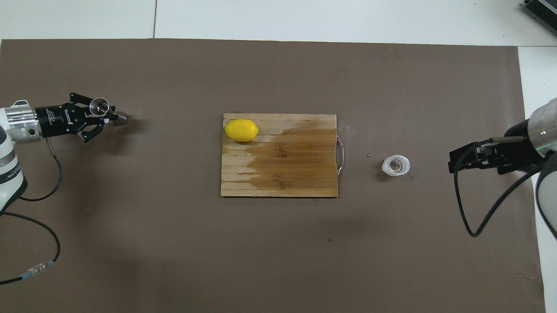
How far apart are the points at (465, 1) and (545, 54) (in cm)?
29.6
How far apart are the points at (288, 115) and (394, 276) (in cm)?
55.3
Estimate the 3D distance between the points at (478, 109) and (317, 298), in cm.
73.6
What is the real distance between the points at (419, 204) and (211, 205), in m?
0.599
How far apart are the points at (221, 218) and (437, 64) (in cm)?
80.7
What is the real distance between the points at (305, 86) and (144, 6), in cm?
57.1
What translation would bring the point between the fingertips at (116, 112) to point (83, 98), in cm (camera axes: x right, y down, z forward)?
-6.1, -3.0, -5.0
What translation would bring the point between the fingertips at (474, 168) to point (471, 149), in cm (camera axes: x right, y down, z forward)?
-6.4, -3.2, -9.0
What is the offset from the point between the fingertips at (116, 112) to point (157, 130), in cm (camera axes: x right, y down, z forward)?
9.9, 4.7, 4.1
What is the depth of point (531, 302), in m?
0.826
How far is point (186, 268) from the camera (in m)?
0.831
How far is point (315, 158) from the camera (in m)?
0.863
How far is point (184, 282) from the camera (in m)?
0.827
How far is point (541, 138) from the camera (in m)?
0.371
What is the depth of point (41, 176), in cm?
85.8
